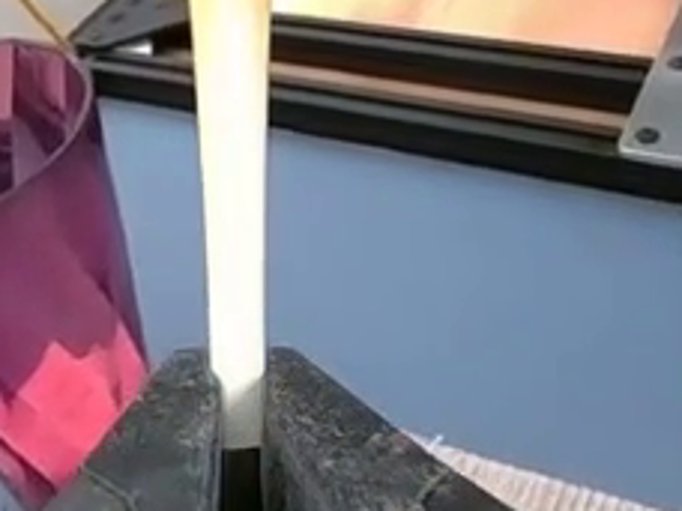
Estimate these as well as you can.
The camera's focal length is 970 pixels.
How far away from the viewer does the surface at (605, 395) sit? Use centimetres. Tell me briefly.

About 36.9 centimeters.

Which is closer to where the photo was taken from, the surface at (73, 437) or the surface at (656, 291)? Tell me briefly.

The surface at (73, 437) is closest.

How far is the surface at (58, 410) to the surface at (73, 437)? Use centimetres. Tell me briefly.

Straight line: 1.7 centimeters.

